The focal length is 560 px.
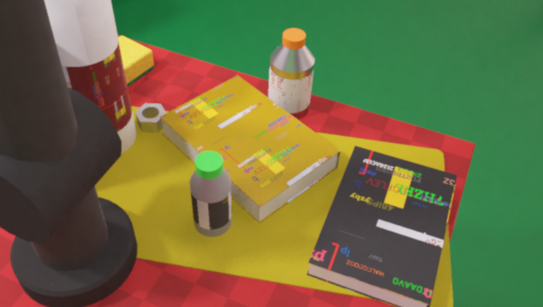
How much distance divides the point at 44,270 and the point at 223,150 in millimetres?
255

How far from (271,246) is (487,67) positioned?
6.475 feet

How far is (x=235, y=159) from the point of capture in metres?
0.704

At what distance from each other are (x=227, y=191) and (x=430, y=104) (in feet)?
5.587

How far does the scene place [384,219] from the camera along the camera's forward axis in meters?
0.657

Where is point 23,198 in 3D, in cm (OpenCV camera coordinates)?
(-20.4, 3.7, 45.5)

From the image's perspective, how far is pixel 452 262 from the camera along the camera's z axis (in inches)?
66.13

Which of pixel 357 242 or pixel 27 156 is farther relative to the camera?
pixel 357 242

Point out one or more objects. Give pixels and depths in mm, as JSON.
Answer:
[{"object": "book", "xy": [252, 144], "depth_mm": 723}, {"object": "bottle", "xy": [291, 73], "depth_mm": 746}, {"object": "nut", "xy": [147, 114], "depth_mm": 792}]

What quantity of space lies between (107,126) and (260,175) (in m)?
0.225

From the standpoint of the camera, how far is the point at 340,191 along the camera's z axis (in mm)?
684

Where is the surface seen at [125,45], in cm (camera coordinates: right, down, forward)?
(-22.7, -16.8, 86.0)

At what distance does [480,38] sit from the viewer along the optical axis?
2.488m

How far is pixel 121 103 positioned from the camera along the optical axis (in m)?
0.700

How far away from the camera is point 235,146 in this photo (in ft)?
2.360

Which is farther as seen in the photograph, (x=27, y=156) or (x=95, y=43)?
(x=95, y=43)

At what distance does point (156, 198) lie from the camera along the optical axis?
27.47 inches
